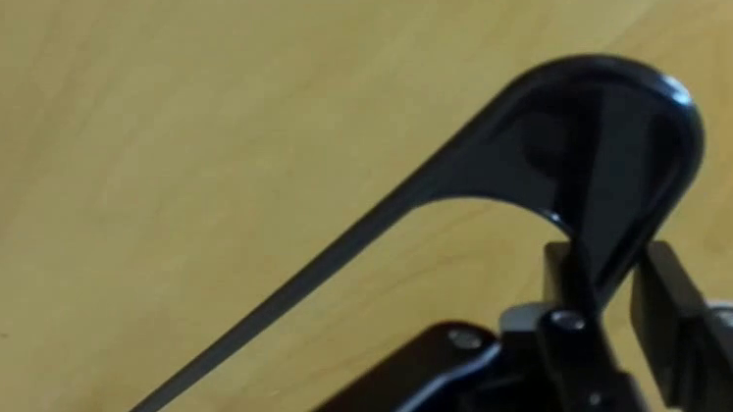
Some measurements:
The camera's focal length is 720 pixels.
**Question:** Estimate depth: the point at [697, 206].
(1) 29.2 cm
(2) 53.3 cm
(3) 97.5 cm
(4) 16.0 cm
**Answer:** 1

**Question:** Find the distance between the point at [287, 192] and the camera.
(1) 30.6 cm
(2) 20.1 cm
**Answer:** 1

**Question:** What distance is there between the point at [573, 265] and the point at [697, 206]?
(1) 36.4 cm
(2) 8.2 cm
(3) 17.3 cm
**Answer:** 3

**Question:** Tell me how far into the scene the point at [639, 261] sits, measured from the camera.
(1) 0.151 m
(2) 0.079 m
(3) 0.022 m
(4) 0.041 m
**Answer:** 1

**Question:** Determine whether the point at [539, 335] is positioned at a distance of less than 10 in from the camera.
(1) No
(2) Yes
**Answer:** 2

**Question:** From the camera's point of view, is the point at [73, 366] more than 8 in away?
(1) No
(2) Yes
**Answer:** 2

